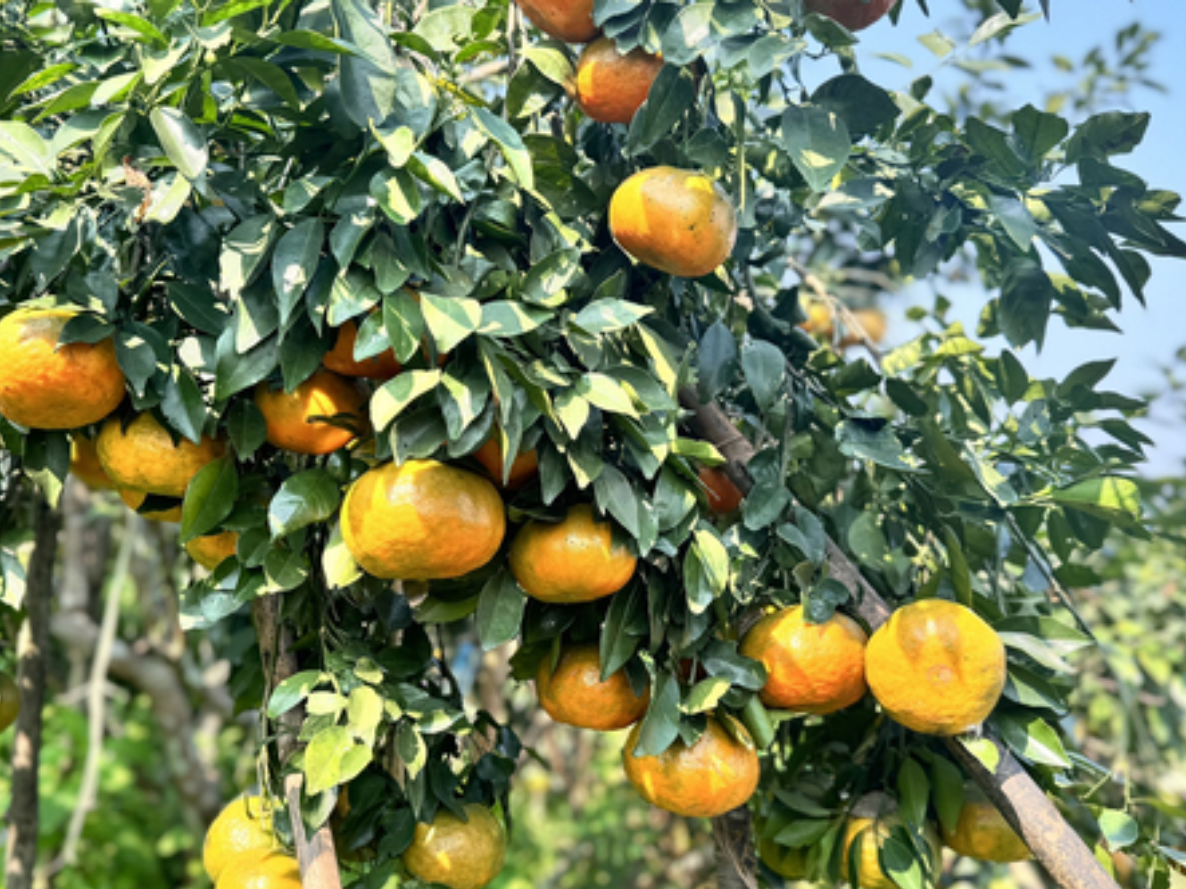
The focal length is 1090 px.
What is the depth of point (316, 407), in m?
0.909
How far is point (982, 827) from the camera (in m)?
1.064
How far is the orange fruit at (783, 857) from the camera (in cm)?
117.5
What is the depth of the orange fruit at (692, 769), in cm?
94.1
